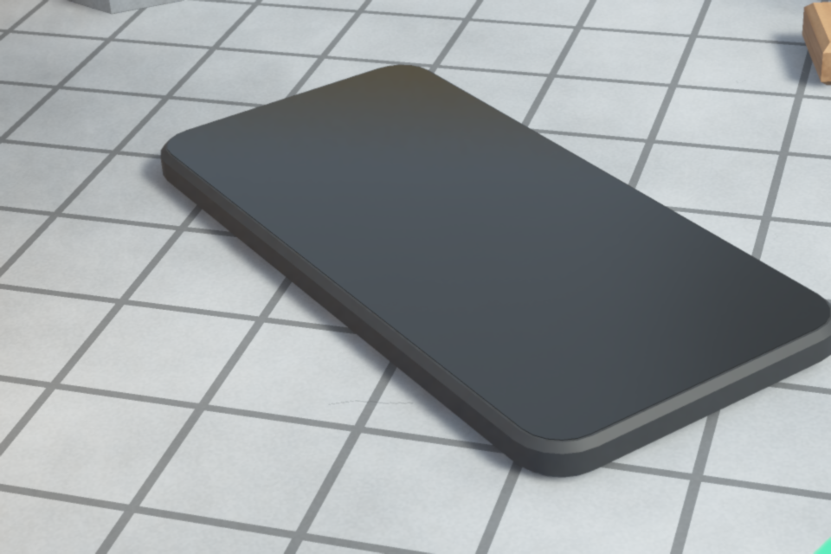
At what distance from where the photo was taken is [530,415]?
0.321 metres

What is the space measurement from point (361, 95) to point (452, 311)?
0.105 meters

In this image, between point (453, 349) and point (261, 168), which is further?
point (261, 168)

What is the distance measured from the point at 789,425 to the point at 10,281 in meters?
0.172

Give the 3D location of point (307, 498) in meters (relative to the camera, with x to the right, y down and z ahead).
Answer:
(-0.019, 0.040, 0.317)

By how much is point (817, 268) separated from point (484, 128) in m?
0.090

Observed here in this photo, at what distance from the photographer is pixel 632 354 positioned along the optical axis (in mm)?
337

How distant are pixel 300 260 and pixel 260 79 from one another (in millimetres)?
112

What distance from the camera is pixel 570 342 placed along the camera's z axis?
341mm

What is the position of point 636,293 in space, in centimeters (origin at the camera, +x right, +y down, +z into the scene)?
(4.5, 0.3, 35.5)

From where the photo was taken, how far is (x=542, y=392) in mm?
327

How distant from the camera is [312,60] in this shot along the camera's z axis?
0.481 m

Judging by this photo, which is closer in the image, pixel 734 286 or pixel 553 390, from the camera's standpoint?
pixel 553 390

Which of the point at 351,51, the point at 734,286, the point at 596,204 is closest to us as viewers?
the point at 734,286

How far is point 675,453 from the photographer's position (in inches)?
12.72

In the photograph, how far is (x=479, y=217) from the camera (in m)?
0.385

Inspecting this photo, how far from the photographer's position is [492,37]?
48.8 centimetres

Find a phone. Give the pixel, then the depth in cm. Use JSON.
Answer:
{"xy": [499, 266], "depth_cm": 36.7}
